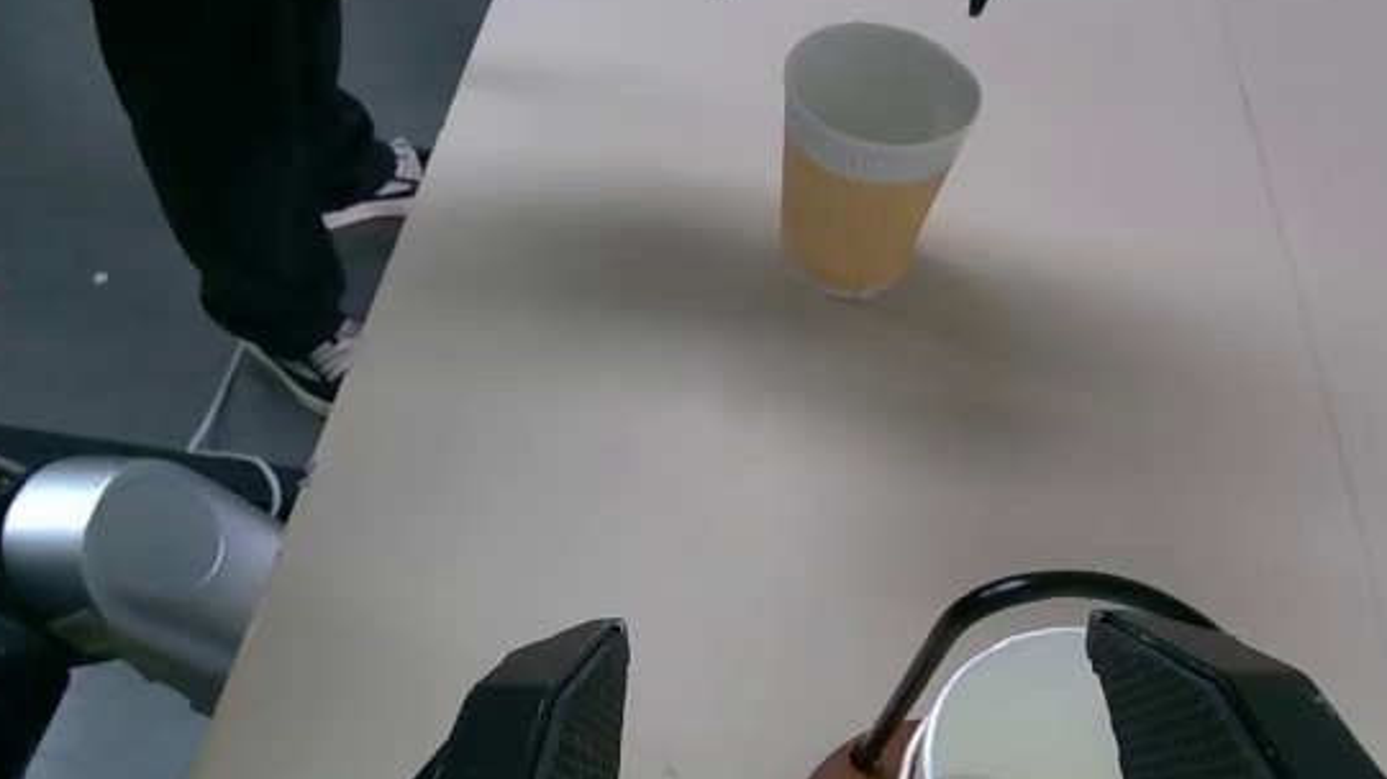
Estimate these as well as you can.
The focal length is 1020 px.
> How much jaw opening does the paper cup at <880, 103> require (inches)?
The true width of the paper cup at <880, 103> is 2.6 in.
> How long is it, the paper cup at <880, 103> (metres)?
Taking its longest dimension, the paper cup at <880, 103> measures about 0.099 m.
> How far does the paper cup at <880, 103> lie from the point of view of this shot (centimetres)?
Relative to the camera, the paper cup at <880, 103> sits at a depth of 39.9 cm.
